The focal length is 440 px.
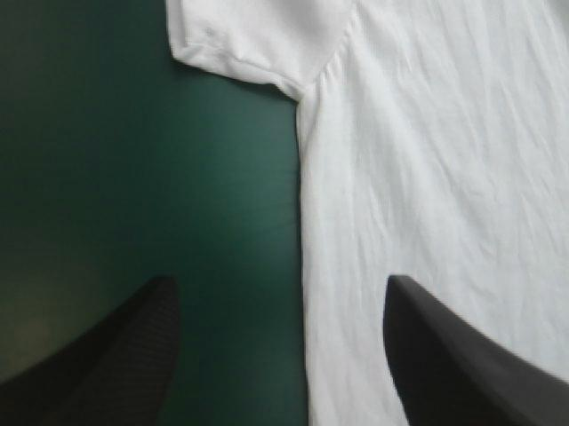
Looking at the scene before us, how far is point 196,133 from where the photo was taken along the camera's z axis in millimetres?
197

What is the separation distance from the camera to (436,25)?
21.8 centimetres

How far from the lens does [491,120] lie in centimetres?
21.1

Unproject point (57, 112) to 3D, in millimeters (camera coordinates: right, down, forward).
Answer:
(-97, -34, 192)

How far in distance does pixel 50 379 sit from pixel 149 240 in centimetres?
12.1

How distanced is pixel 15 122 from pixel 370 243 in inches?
6.36

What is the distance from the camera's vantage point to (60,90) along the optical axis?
19.3 centimetres

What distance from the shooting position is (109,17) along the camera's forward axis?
0.199m

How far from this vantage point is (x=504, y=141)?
0.209 metres

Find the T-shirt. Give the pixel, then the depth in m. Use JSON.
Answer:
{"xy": [428, 177], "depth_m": 0.197}

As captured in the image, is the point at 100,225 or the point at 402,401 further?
the point at 100,225

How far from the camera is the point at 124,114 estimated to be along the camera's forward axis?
195mm

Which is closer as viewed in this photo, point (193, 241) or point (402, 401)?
point (402, 401)

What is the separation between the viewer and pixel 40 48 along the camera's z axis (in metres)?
0.194

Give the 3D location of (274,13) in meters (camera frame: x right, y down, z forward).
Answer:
(-0.003, -0.084, 0.207)

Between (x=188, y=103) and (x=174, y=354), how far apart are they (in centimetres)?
11.8

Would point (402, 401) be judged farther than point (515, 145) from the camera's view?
No

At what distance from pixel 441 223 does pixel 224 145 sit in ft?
0.335
